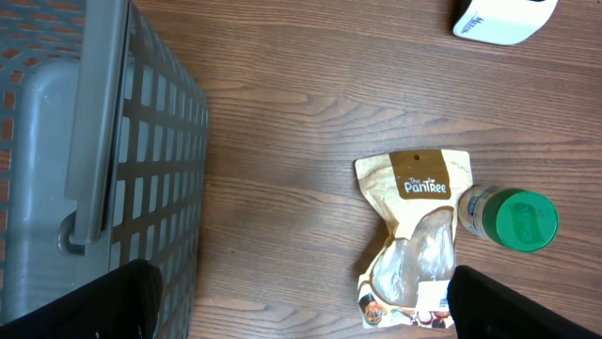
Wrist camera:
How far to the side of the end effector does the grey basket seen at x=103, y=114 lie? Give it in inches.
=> Around 3 in left.
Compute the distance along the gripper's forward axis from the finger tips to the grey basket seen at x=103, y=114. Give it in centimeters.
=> 5 cm from the fingertips.
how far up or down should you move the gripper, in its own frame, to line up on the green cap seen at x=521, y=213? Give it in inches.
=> You'd move 4 in down.
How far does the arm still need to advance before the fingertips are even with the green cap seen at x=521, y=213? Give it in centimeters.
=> Approximately 20 cm.
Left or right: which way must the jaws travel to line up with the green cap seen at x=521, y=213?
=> right
